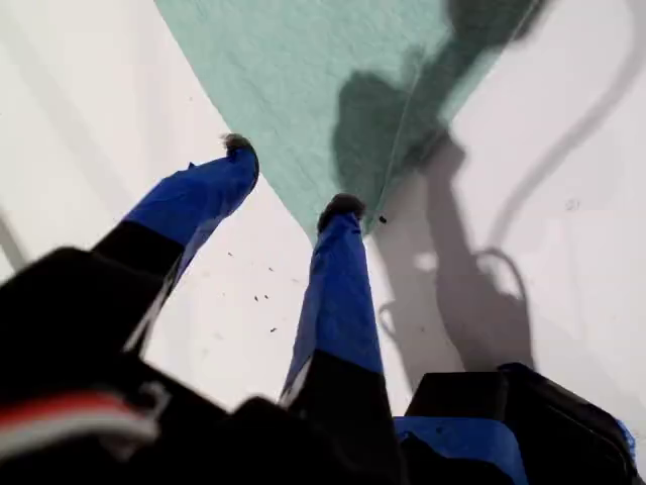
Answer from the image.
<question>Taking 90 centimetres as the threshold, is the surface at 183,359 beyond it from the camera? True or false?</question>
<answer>False.</answer>
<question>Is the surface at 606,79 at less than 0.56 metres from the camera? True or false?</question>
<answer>True.</answer>
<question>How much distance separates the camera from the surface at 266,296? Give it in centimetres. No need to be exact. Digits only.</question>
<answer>35</answer>
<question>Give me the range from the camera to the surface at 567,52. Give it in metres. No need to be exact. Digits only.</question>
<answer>0.23</answer>
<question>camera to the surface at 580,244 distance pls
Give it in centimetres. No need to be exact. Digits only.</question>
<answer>26</answer>
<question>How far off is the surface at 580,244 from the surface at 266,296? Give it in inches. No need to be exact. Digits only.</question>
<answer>8</answer>
